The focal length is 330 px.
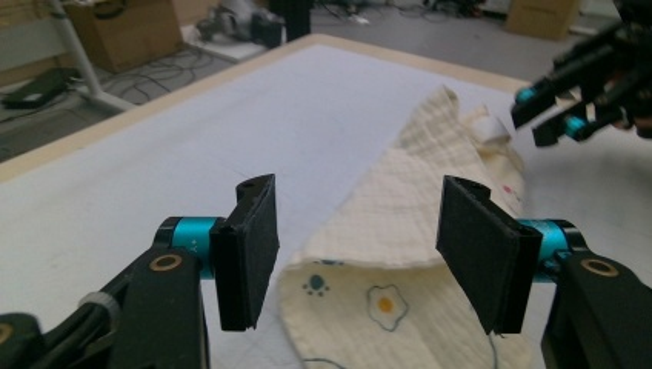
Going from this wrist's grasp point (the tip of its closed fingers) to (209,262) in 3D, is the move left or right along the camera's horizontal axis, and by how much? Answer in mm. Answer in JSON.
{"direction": "left", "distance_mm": 37}

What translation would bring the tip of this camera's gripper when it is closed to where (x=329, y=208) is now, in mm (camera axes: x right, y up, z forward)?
(-7, -14, 161)

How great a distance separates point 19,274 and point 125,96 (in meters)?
1.893

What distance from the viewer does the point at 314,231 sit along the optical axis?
25.5 centimetres

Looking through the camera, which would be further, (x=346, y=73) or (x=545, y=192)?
(x=346, y=73)

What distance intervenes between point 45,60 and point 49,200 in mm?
2133

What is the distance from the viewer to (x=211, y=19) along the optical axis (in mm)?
2394

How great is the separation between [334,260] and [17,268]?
220 millimetres

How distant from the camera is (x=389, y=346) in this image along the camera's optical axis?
190 millimetres

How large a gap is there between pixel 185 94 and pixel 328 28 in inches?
104.60

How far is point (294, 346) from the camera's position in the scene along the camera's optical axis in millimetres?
190

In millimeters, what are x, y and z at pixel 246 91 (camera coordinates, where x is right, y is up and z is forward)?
(-103, 121, 437)

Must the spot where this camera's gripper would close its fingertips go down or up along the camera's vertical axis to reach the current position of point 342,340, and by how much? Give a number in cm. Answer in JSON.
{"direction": "down", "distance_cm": 8.4}

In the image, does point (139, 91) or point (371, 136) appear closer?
point (371, 136)

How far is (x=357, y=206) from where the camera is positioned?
25.5 cm

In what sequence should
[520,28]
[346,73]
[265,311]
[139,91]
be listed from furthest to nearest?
[520,28] → [139,91] → [346,73] → [265,311]

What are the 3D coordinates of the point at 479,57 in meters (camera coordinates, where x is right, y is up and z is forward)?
(1.071, 0.874, 2.303)

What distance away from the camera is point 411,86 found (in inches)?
17.75

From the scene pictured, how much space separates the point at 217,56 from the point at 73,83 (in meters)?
0.846

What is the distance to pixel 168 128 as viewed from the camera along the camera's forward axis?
366 millimetres

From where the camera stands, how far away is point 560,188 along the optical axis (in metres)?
0.294

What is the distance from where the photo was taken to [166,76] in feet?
6.579

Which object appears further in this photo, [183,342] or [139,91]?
[139,91]

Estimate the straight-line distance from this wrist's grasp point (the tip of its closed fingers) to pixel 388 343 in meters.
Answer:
0.119

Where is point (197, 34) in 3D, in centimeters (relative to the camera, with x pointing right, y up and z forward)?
(-94.8, 110.7, 246.5)

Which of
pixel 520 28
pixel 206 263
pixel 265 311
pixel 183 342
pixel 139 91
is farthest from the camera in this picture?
pixel 520 28

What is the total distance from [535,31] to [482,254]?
10.612 feet
